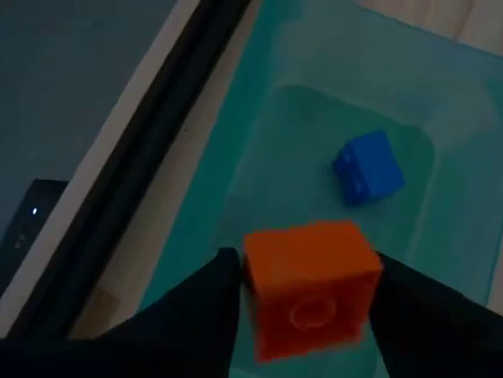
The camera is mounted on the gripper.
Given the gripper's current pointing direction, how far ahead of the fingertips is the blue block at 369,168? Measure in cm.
7.8 cm

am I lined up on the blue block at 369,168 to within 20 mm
No

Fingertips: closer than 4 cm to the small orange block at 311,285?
Yes

